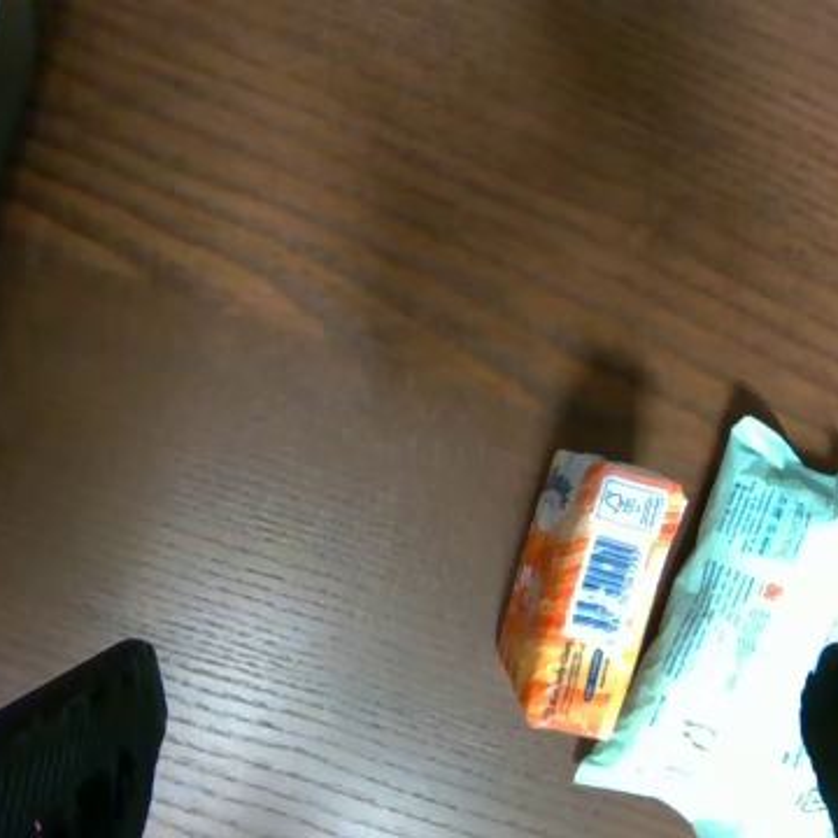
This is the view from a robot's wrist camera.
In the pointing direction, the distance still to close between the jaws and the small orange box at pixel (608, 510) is 10.1 centimetres.
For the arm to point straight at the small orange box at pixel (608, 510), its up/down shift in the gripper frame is 4.0 centimetres down.
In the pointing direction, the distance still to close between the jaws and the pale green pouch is 11.9 centimetres.
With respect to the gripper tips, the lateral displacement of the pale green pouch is 10.4 centimetres to the right.
